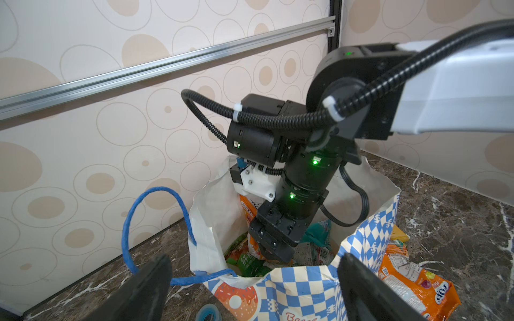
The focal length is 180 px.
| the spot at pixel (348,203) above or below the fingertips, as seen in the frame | Above. |
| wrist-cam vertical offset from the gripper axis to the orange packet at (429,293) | Down 24.8 centimeters. |
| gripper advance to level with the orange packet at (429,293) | 11.8 centimeters. |
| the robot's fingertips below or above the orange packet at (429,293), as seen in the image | Above. |
